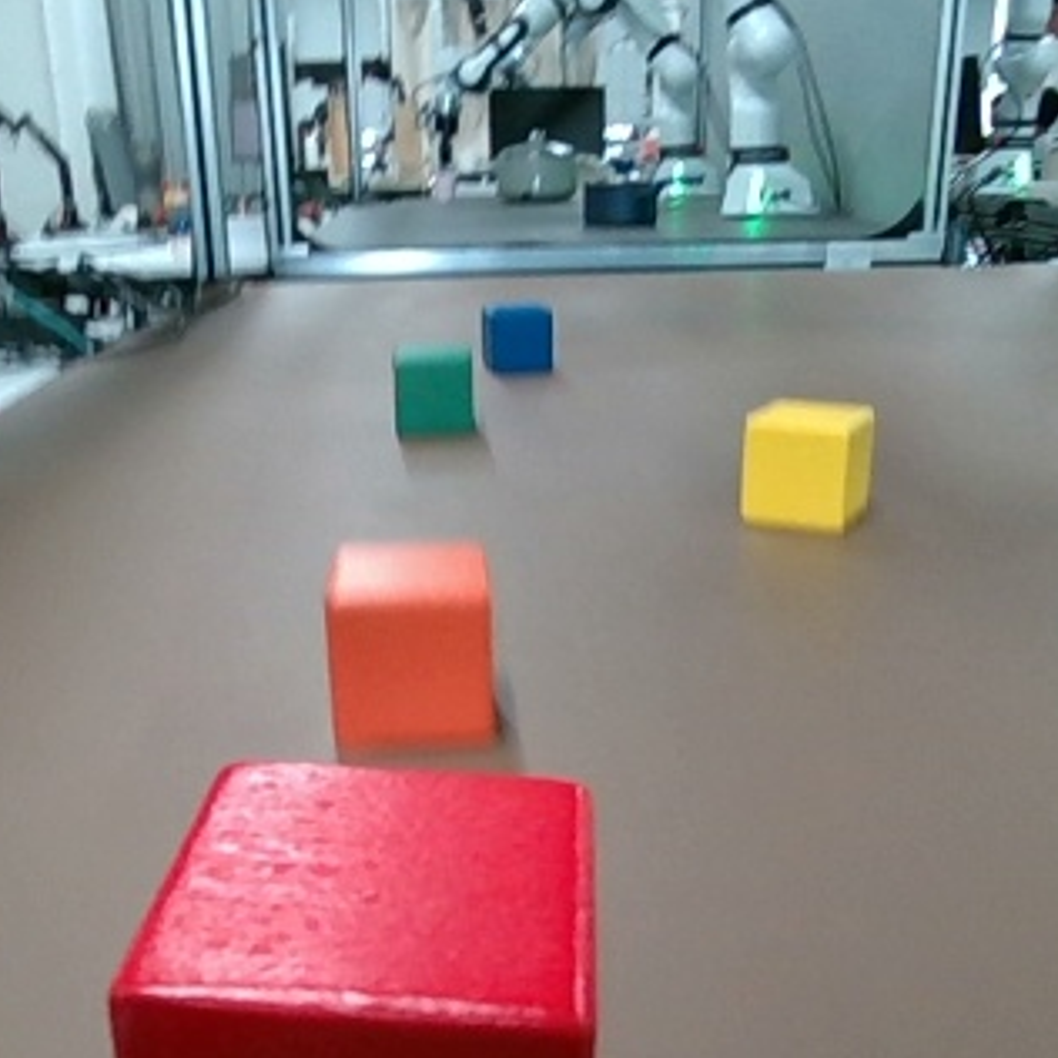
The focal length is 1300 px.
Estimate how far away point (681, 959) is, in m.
0.293
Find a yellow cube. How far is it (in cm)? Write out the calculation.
Position in the image: (808, 446)
Edges: (746, 461), (870, 470)
Size in the image = sqrt((870 - 746)^2 + (470 - 461)^2) = 124 px
True size: about 5.6 cm
Depth = focal length * true size / size in the image = 1300 * 5.6 / 124 = 58.7 cm
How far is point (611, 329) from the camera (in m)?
1.259
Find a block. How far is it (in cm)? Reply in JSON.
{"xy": [353, 996], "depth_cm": 12.7}
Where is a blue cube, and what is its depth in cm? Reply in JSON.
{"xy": [517, 329], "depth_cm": 103.0}
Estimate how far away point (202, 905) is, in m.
0.140
